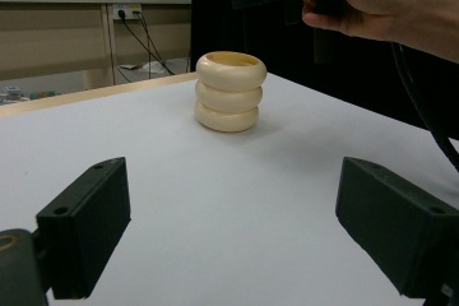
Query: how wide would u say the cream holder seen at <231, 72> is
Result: Close to 9.6 centimetres.
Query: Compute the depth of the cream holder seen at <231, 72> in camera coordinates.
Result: It's 36.5 centimetres away.
